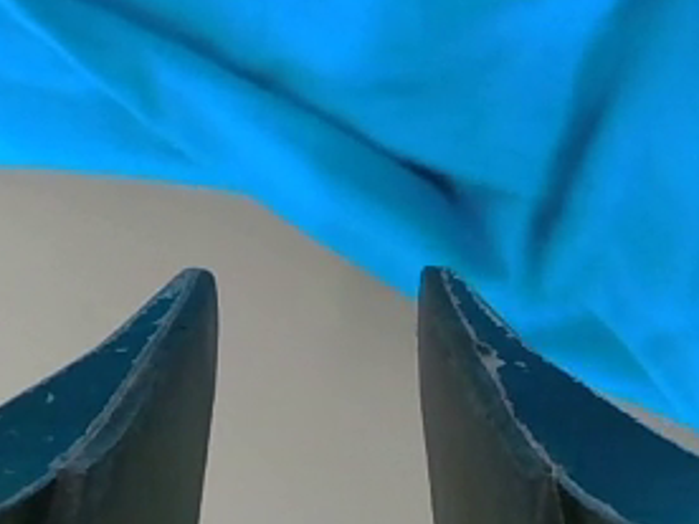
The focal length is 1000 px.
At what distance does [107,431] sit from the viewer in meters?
0.09

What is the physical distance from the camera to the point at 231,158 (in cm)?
20.4

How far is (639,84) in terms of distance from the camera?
0.20 metres

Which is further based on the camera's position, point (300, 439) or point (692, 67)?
point (300, 439)

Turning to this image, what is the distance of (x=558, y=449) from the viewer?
0.281 feet

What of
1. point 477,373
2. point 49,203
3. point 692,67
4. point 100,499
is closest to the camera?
point 100,499

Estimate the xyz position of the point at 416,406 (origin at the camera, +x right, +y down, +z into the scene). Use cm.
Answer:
(1.6, 3.3, 23.7)

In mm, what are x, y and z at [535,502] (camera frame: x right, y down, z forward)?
(13, 17, 72)

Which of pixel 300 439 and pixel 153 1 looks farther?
pixel 300 439

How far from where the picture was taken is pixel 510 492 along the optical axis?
79 mm

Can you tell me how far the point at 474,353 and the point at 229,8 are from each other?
0.12m

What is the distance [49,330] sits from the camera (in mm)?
246

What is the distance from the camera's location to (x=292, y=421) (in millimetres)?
243

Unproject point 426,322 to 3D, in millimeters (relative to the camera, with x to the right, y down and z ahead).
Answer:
(11, 8, 139)

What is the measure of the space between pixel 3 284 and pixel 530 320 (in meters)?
0.13

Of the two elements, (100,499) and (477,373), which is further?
(477,373)

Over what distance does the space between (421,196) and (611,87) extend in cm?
4.5

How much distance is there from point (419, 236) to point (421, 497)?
72mm

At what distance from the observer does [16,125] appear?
215 millimetres

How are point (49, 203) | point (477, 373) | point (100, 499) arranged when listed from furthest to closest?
1. point (49, 203)
2. point (477, 373)
3. point (100, 499)

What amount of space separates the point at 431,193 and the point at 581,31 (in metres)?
0.04

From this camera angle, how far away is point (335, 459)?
245 millimetres
